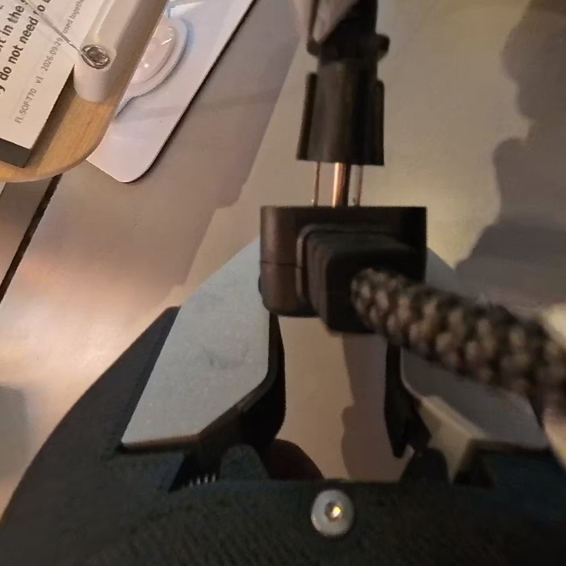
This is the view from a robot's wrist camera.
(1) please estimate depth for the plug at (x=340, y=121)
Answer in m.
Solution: 0.087 m
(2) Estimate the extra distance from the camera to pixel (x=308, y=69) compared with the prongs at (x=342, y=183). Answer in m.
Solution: 0.154 m
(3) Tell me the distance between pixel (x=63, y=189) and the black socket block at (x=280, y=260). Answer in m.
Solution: 0.382 m
